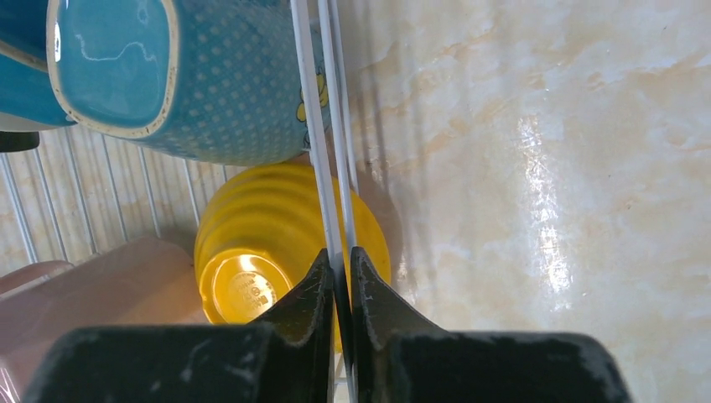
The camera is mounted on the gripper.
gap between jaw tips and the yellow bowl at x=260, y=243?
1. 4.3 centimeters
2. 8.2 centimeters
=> 1.
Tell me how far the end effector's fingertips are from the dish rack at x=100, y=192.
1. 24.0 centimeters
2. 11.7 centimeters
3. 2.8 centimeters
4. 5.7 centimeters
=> 1.
